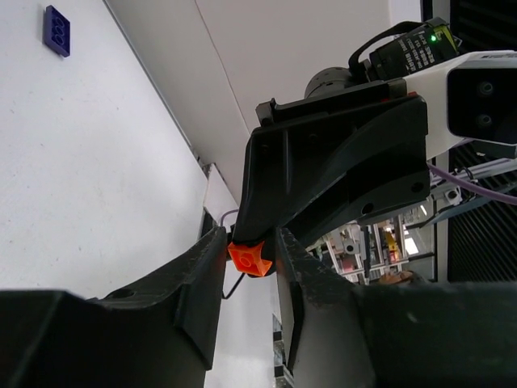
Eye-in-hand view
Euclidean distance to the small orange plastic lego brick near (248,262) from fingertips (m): 0.014
